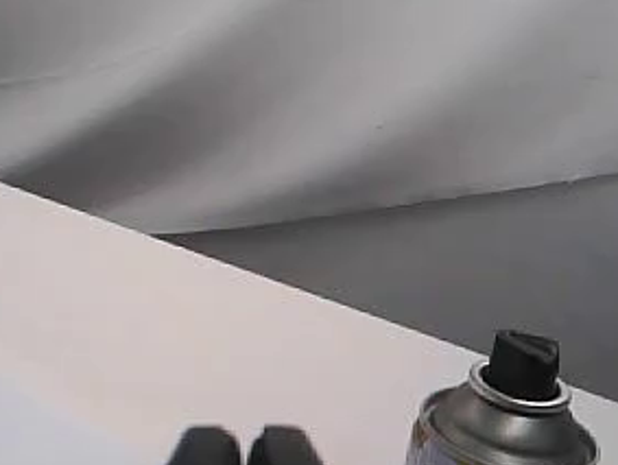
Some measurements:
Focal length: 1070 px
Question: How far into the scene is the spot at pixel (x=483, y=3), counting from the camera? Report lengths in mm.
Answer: 1003

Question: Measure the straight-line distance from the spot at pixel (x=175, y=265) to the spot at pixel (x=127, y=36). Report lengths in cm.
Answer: 40.7

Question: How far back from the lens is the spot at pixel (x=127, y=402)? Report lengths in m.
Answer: 0.613

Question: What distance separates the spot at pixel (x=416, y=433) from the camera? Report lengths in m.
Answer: 0.369

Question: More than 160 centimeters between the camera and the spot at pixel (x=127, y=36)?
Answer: no

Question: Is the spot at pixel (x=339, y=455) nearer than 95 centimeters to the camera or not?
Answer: yes

